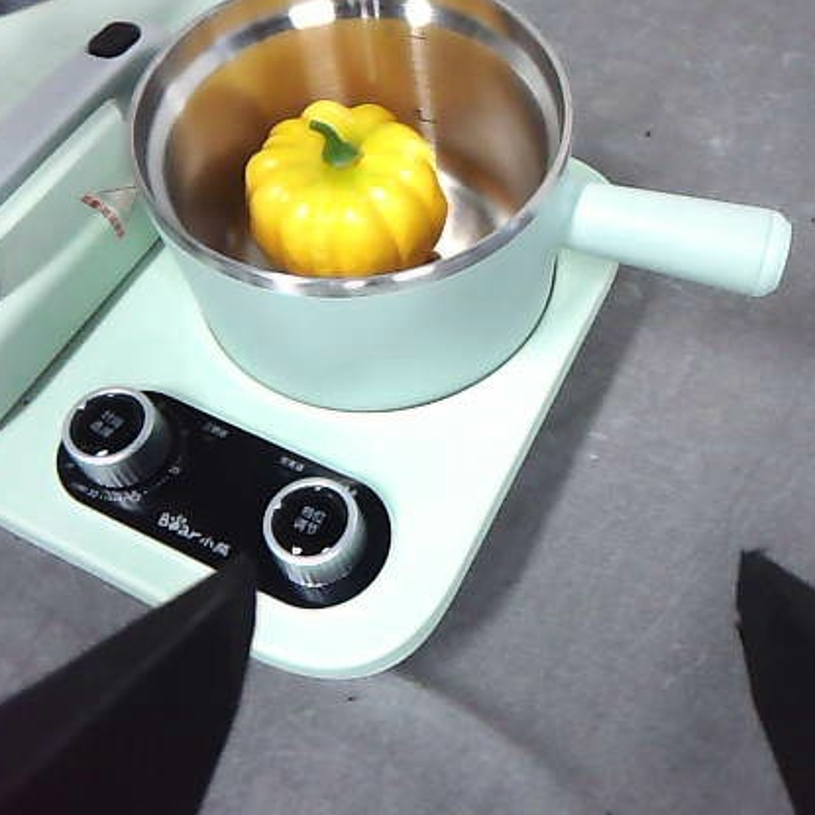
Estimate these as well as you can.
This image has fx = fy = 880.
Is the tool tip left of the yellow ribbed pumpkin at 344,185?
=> no
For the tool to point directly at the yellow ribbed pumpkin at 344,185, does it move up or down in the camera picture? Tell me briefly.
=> Up, in the camera frame.
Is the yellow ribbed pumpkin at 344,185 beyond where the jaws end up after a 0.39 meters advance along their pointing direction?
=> no
